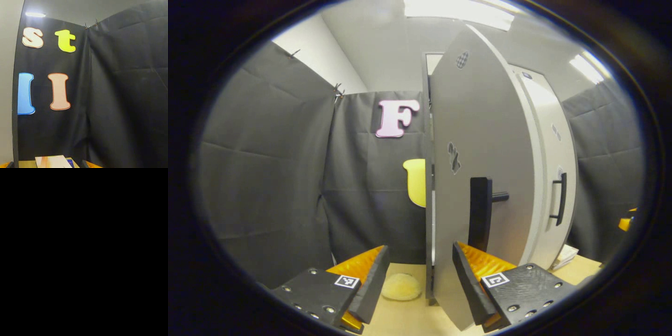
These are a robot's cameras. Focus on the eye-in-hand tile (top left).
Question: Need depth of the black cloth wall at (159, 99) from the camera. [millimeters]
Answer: The camera is 687 millimeters from the black cloth wall at (159, 99).

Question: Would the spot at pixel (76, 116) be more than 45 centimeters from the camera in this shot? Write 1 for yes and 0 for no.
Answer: 1

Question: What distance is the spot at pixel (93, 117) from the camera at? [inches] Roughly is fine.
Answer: Roughly 42 inches from the viewpoint.

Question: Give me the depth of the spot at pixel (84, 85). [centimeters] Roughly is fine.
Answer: The camera is 119 centimeters from the spot at pixel (84, 85).

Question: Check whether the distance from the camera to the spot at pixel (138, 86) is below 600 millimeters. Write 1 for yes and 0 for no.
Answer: 0

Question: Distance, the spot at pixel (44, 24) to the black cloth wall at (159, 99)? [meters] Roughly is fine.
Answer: Straight line: 1.13 meters.

